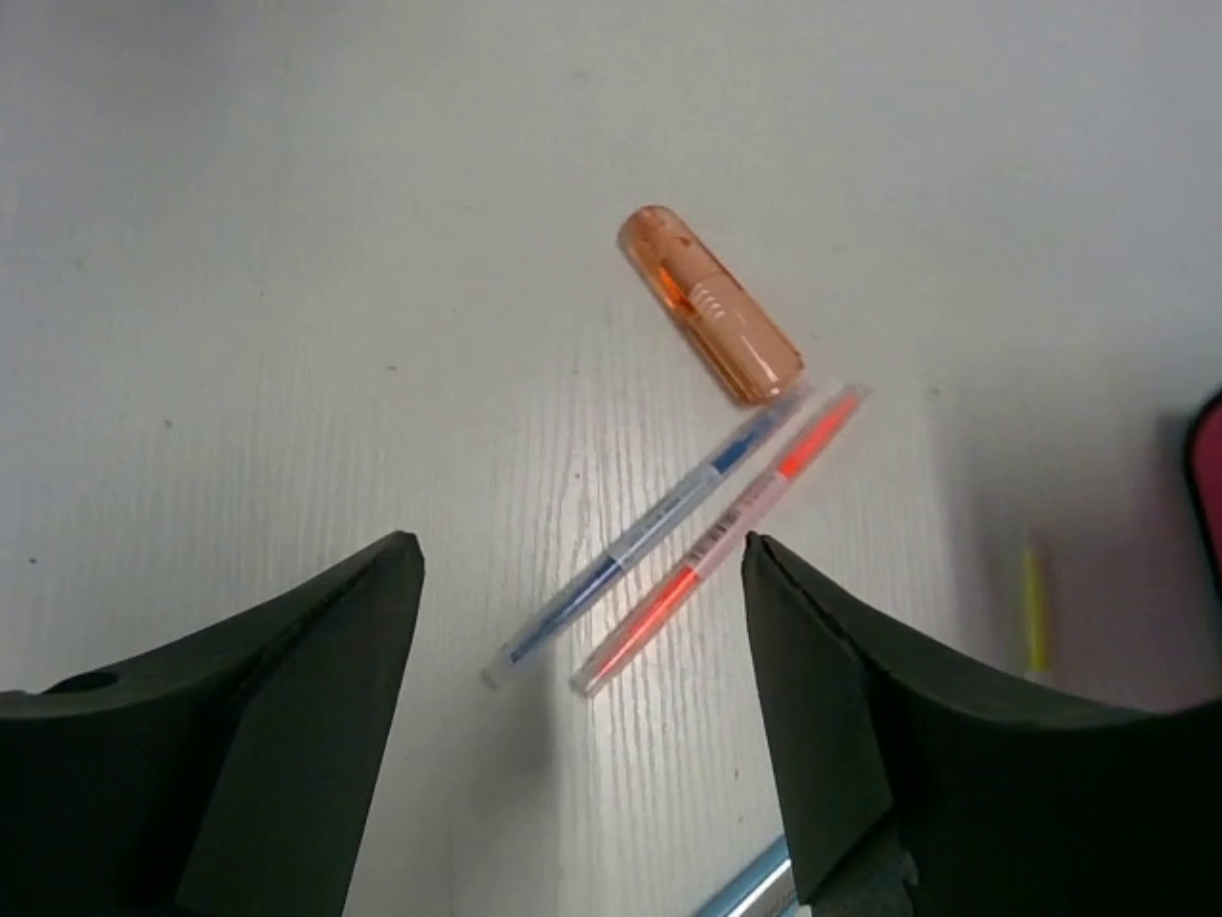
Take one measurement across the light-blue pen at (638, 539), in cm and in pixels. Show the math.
Physical size ≈ 15.4 cm
Edge pixels: (486, 682), (804, 384)
Apparent size = √((804 − 486)² + (682 − 384)²) = 436 px
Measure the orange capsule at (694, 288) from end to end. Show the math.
Physical size ≈ 8.4 cm
Edge pixels: (632, 216), (782, 390)
Apparent size = √((782 − 632)² + (390 − 216)²) = 230 px
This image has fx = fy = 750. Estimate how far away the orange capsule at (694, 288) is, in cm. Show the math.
Depth = focal length × physical size ÷ apparent size = 750 × 8.4 ÷ 230 = 27.4 cm
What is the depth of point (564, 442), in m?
0.256
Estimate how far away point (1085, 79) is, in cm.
35.9
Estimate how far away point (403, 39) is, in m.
0.282
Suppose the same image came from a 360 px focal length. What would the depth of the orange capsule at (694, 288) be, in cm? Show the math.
Depth = focal length × physical size ÷ apparent size = 360 × 8.4 ÷ 230 = 13.1 cm
